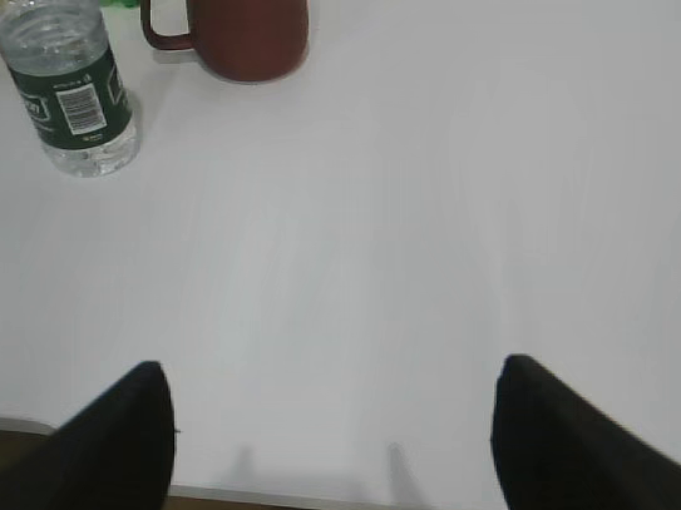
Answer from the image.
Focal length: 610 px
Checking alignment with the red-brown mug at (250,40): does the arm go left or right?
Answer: left
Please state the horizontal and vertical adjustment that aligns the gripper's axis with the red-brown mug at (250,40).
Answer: left 47 millimetres, up 49 millimetres
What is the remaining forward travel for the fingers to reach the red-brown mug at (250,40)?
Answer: about 301 millimetres
